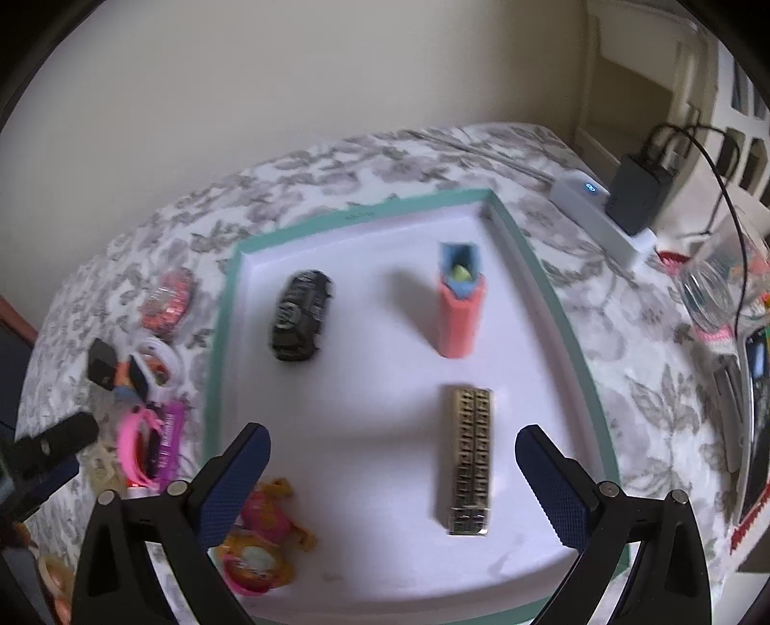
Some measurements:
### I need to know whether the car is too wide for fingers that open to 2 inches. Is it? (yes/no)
no

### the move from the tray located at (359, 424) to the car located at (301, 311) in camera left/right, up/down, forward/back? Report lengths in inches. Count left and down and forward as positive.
[+1.5, -2.7, +0.4]

